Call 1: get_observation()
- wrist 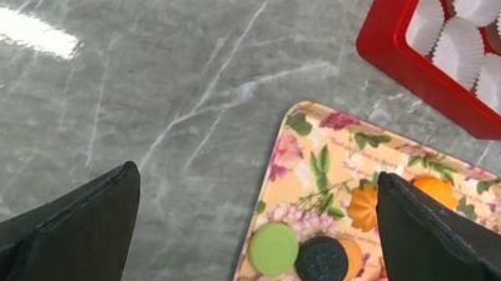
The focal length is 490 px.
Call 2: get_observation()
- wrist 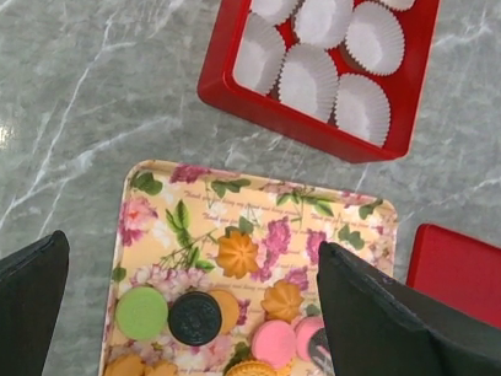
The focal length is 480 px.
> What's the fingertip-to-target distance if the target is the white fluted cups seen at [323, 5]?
About 38.9 cm.
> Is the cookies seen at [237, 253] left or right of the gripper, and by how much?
Right: 2.8 cm.
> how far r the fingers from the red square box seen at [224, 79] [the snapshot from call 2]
About 25.7 cm.
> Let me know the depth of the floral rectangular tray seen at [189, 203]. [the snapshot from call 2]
About 42.4 cm.
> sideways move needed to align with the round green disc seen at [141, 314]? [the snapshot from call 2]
Left: 5.2 cm.
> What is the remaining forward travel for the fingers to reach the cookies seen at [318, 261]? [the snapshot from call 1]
About 9.1 cm.
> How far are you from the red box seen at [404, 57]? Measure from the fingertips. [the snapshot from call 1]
About 29.7 cm.
